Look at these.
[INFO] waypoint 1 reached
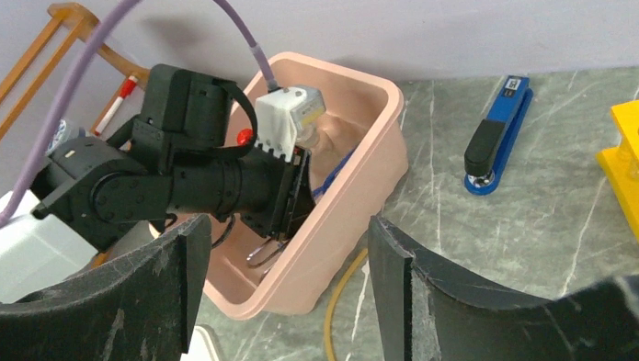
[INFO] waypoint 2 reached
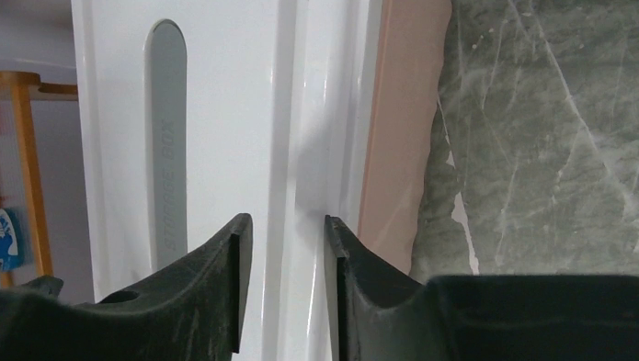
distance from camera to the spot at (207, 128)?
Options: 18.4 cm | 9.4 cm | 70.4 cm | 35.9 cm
18.4 cm
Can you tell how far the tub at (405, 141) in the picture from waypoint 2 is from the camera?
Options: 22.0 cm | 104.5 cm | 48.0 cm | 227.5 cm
22.0 cm
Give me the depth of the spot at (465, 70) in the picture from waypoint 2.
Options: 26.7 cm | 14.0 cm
26.7 cm
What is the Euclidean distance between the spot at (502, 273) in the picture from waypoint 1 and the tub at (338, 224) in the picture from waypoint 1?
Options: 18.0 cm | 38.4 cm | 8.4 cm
18.0 cm
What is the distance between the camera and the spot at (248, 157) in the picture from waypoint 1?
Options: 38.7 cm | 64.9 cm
38.7 cm
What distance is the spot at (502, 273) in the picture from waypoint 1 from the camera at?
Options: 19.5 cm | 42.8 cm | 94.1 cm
42.8 cm
